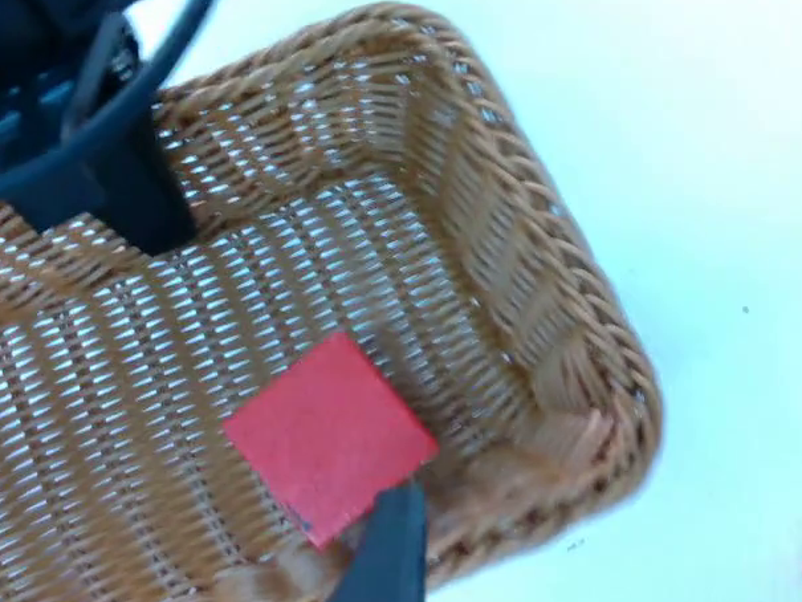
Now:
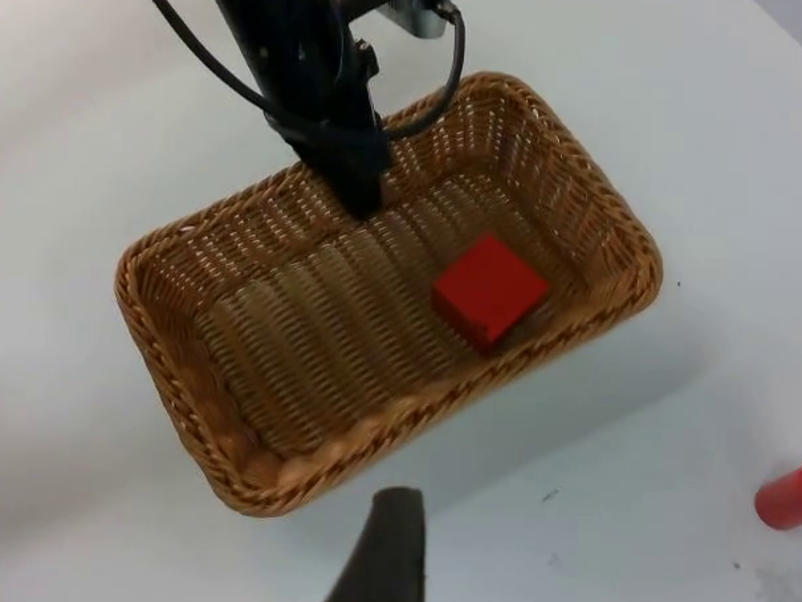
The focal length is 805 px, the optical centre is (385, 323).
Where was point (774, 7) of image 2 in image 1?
out of view
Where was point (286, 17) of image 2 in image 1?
moved
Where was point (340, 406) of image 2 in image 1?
hidden
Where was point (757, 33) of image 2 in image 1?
out of view
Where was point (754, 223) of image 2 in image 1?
out of view
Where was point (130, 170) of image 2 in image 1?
hidden
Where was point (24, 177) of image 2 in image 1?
hidden
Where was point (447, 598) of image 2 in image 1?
out of view
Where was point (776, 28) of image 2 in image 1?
out of view
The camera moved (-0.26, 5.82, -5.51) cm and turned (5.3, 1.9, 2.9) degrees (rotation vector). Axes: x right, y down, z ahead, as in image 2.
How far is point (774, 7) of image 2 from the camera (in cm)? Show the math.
Match in image 1: out of view, so can't triangulate
Depth by eye ≈ 65.1 cm
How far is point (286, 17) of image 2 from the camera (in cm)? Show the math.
Match in image 1: it moved, so can't triangulate
Depth by eye ≈ 36.6 cm
